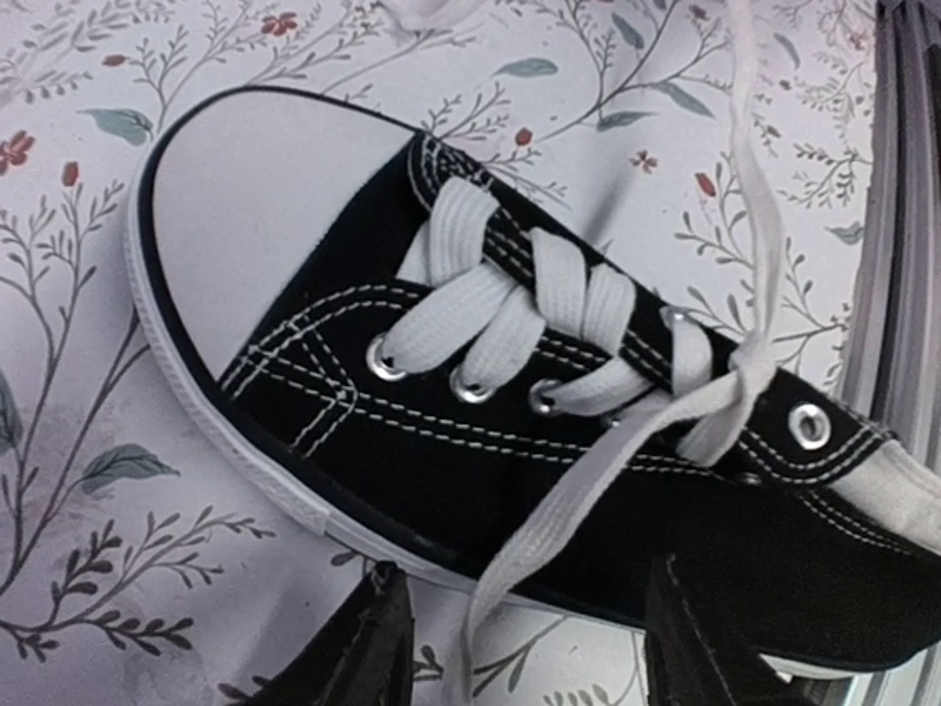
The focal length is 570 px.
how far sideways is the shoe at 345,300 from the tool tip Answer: Taken left-right from the claw, the shoe at 345,300 is located 34 mm left.
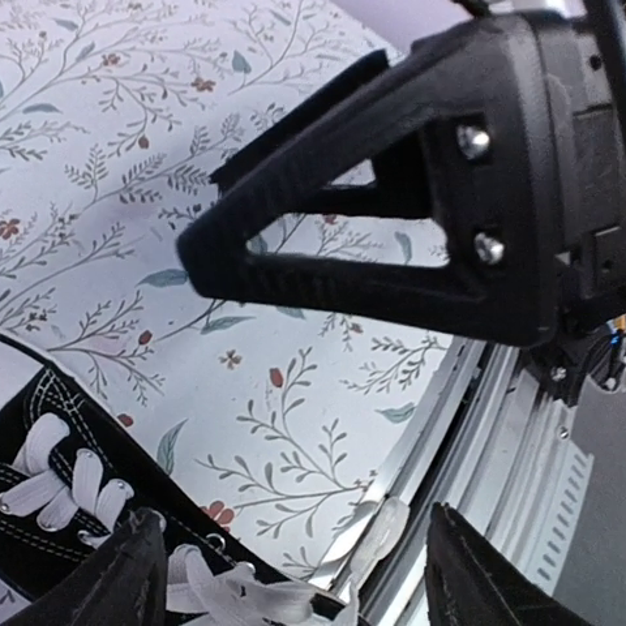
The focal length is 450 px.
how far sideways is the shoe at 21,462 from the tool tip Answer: Taken left-right from the claw, the shoe at 21,462 is located 99 mm left.
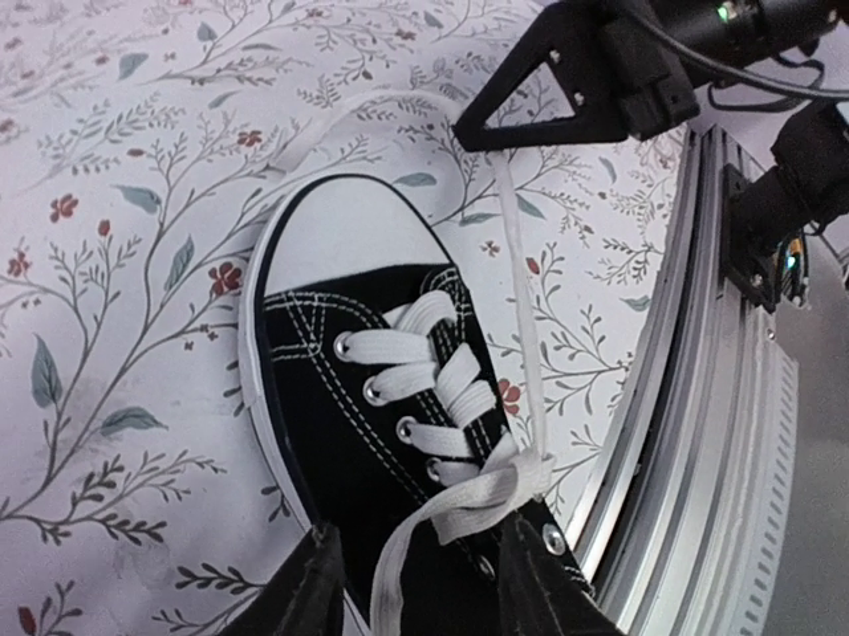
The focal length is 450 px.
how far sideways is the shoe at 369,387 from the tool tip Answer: Taken left-right from the claw, the shoe at 369,387 is located 16 mm left.
